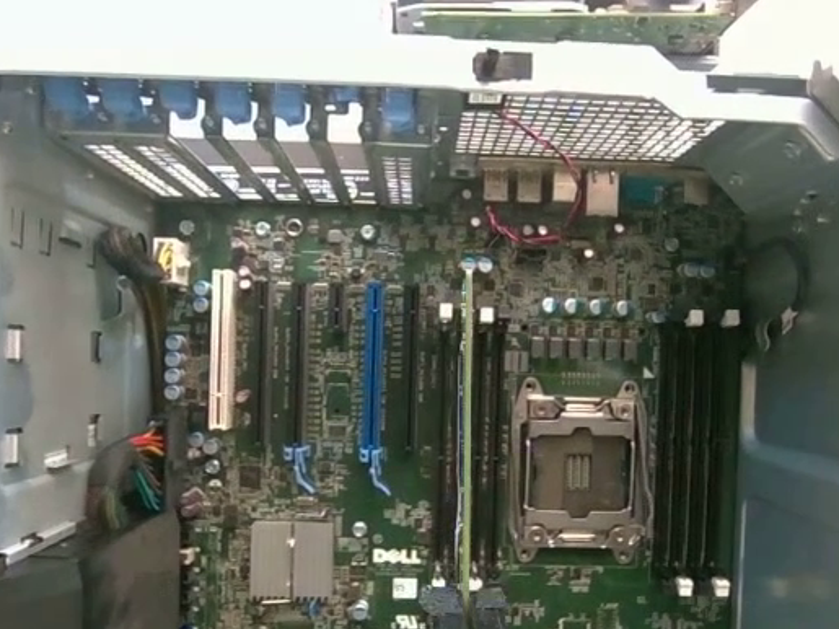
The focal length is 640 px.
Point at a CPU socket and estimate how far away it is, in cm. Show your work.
Position in the image: (575, 471)
Endpoints: (576, 547), (579, 397)
Apparent size = √((579 - 576)² + (547 - 397)²) = 150 px
True size ≈ 8.3 cm
Depth = focal length × true size / apparent size = 640 × 8.3 / 150 = 35.4 cm
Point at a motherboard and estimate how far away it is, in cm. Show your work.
Position in the image: (333, 390)
Endpoints: (190, 448), (717, 431)
Apparent size = √((717 - 190)² + (448 - 431)²) = 527 px
True size ≈ 29.2 cm
Depth = focal length × true size / apparent size = 640 × 29.2 / 527 = 35.5 cm
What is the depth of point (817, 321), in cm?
29.7
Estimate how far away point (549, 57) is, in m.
0.21
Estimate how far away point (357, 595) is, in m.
0.36
